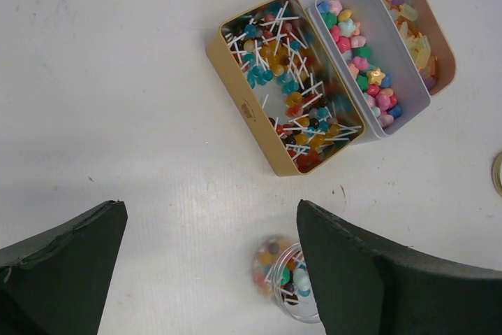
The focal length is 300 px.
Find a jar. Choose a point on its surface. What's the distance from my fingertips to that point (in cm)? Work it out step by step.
Where the fingertips would meet: at (209, 207), depth ≈ 14.9 cm
Jar: at (278, 261), depth ≈ 31.4 cm
Ahead = object depth - fingertip depth = 31.4 - 14.9 = 16.5 cm
Right of the fingertips ≈ 7.0 cm
Down from the fingertips ≈ 7.7 cm
Straight-line distance = sqrt(ahead^2 + right^2 + down^2) = sqrt(16.5^2 + 7.0^2 + 7.7^2) = 19.5 cm
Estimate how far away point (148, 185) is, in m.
0.34
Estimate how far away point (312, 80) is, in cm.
38.4
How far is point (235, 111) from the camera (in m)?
0.37
